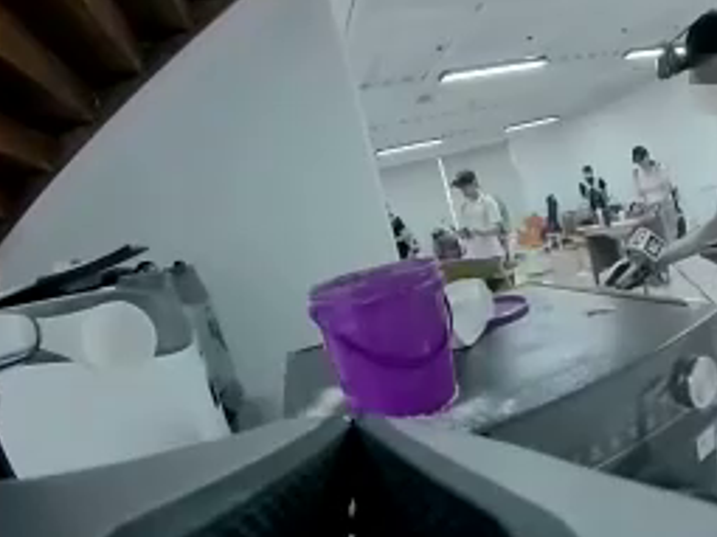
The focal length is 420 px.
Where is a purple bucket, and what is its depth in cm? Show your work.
Pixel: (380, 335)
Opposite edges: (329, 358), (449, 330)
Size in pixels = √((449 - 329)² + (358 - 330)²) = 123 px
Real size ≈ 14.0 cm
Depth = focal length · real size / size in pixels = 420 · 14.0 / 123 = 47.8 cm
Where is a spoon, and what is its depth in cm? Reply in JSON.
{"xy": [94, 335], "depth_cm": 22.4}
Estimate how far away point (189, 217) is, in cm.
167.9
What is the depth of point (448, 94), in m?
4.253
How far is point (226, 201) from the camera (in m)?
1.726
